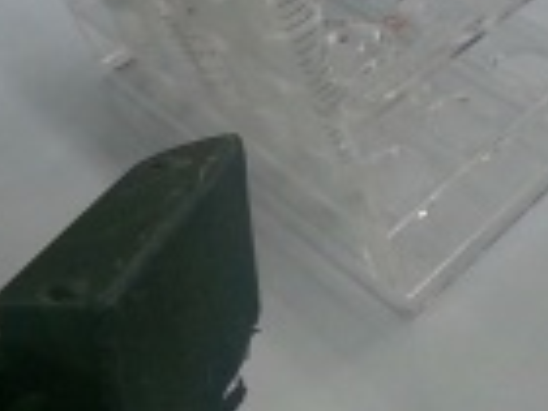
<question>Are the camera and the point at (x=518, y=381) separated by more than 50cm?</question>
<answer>no</answer>
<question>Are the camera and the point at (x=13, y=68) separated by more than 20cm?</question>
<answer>yes</answer>
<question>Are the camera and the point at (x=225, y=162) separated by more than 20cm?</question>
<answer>no</answer>
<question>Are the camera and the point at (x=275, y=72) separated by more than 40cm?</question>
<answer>no</answer>
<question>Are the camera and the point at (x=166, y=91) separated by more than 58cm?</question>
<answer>no</answer>
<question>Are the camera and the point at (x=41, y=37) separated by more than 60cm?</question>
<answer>no</answer>
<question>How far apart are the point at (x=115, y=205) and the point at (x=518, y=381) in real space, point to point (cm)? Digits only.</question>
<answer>13.6</answer>
